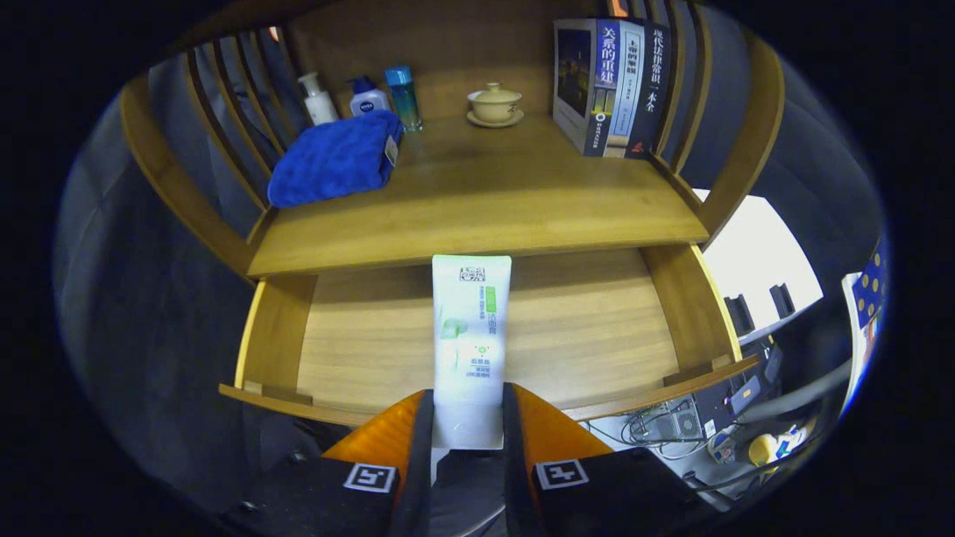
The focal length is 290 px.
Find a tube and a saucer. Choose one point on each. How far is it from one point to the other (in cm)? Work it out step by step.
Tube: at (471, 339), depth ≈ 13.5 cm
Saucer: at (496, 123), depth ≈ 39.6 cm
Difference across the image ≈ 32.5 cm
Depth difference = 39.6 - 13.5 = 26.1 cm
Straight-line distance = √(difference across the image² + depth difference²) = √(32.5² + 26.1²) = 41.7 cm
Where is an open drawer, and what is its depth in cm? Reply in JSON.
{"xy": [601, 328], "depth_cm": 34.3}
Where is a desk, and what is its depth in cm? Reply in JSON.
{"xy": [513, 207], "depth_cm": 29.9}
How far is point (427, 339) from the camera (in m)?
0.35
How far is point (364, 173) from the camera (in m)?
0.30
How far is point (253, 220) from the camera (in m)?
0.32
